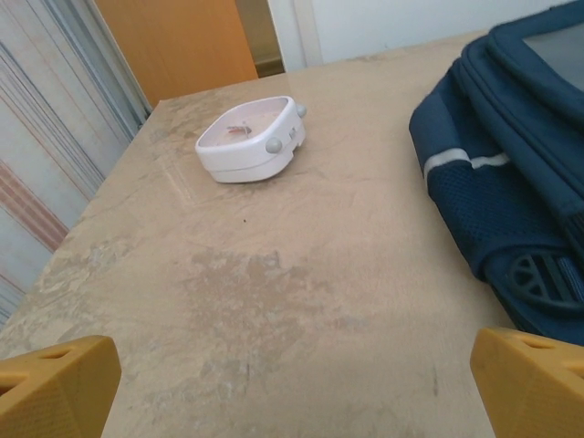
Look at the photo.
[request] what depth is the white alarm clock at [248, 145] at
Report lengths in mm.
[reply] about 298 mm
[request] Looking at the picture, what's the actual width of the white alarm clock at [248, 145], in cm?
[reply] about 10.0 cm
